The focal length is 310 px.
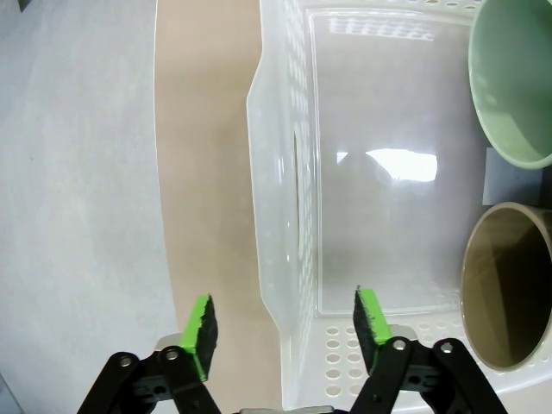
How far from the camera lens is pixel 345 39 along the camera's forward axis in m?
0.15

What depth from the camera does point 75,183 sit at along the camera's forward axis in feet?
3.66

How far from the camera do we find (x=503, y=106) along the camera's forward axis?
13.8cm

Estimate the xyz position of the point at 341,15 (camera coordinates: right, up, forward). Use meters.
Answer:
(0.035, 0.105, 0.143)

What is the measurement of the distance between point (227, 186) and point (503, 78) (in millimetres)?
176

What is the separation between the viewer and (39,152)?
1113 millimetres

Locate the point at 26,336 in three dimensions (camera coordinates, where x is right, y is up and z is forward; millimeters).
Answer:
(-1723, -865, 1534)

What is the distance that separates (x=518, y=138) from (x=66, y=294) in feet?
5.70

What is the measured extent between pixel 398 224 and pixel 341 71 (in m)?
0.09

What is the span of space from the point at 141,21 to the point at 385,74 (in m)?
1.11

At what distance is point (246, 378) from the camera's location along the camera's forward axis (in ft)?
0.73

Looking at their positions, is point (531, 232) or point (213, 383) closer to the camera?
point (531, 232)

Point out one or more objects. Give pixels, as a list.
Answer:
- basket (274, 163)

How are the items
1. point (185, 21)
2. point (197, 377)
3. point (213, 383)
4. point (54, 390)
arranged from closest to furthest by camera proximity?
1. point (197, 377)
2. point (185, 21)
3. point (213, 383)
4. point (54, 390)

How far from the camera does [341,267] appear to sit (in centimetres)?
18.2

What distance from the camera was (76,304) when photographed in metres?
1.31

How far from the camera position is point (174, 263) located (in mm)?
200

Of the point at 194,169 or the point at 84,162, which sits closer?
the point at 194,169
